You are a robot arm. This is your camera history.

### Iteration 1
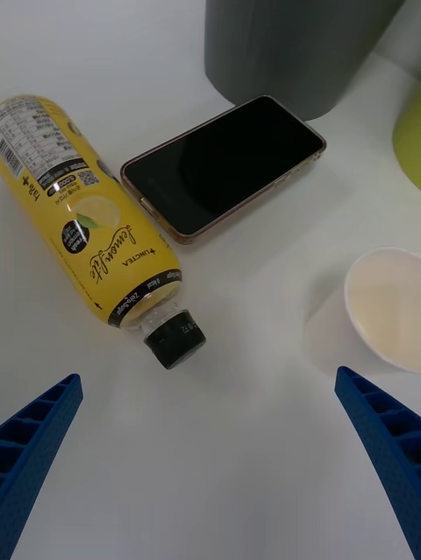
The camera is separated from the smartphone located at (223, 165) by two hundred sixty-four millimetres.
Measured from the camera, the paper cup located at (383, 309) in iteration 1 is two hundred twenty-six millimetres away.

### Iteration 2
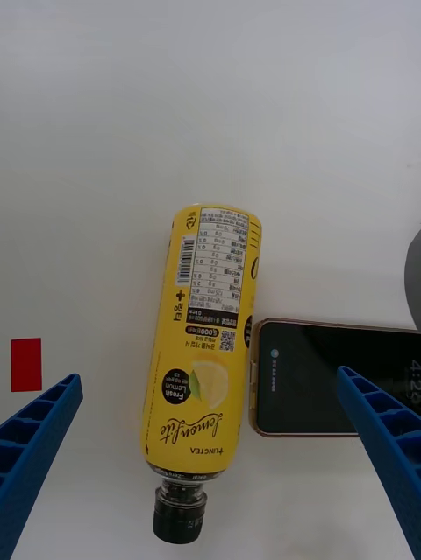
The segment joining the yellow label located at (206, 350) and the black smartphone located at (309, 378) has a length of eighty-eight millimetres.
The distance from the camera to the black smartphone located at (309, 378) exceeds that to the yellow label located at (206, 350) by forty-two millimetres.
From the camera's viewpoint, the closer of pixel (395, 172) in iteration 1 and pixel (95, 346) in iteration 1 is pixel (95, 346) in iteration 1.
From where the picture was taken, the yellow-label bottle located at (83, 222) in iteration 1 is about one hundred ninety-seven millimetres away.
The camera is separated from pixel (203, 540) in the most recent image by two hundred forty-four millimetres.
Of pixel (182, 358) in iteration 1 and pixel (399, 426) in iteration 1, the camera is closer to pixel (399, 426) in iteration 1.
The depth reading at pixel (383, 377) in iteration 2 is two hundred fifty-seven millimetres.
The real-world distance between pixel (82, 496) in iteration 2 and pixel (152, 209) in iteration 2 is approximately two hundred eleven millimetres.
